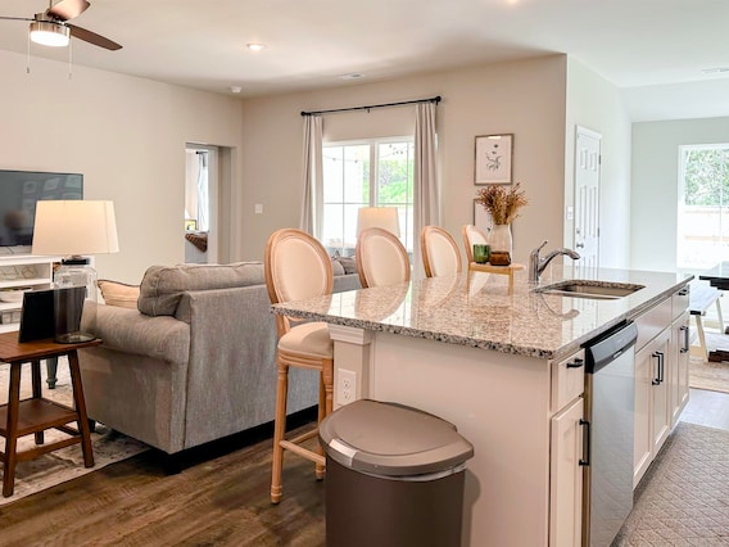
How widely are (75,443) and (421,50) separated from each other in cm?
422

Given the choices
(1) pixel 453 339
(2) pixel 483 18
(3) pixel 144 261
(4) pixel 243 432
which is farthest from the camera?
(3) pixel 144 261

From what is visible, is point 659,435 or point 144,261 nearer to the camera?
point 659,435

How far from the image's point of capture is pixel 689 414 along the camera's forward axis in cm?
377

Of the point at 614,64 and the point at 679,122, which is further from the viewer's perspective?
the point at 679,122

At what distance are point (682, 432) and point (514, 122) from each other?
10.8ft

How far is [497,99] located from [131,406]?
4438mm

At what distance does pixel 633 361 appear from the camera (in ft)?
6.94

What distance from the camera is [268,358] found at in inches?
124

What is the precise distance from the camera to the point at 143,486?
266 cm

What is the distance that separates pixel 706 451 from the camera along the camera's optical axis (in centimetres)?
315

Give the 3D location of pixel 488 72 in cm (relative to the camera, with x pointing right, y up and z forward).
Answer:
(122, 198, 582)

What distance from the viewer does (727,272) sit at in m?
5.21

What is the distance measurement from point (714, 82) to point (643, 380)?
5543mm

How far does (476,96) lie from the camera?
233 inches

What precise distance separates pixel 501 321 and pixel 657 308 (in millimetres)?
1160

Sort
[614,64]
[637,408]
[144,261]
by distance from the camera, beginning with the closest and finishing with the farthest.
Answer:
[637,408]
[614,64]
[144,261]

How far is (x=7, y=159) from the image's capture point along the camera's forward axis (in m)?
5.64

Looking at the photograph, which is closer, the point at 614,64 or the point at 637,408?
the point at 637,408

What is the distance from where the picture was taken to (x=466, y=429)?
1.69 meters

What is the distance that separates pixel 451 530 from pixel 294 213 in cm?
618

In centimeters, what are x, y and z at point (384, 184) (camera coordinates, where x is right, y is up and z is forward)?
(23, 102, 673)

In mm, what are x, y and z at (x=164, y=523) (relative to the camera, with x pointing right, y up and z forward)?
(-786, -983, 2342)
